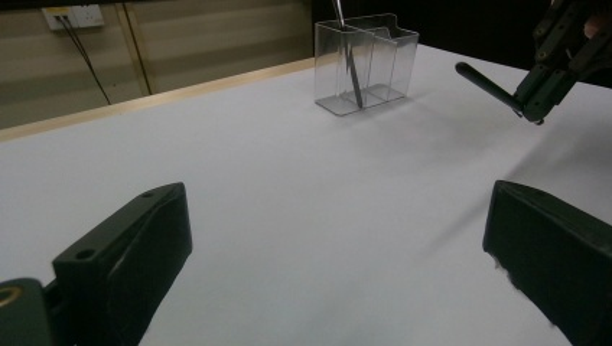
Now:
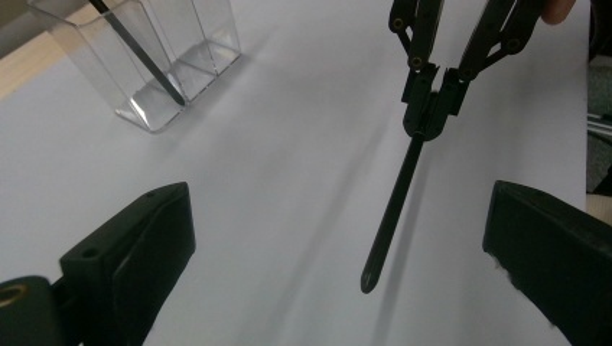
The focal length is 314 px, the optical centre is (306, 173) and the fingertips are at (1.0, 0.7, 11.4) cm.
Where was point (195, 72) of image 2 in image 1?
[371, 97]
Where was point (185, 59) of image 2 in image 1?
[369, 89]
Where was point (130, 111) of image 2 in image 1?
[323, 103]
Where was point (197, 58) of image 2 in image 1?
[378, 90]
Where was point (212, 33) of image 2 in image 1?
[396, 80]
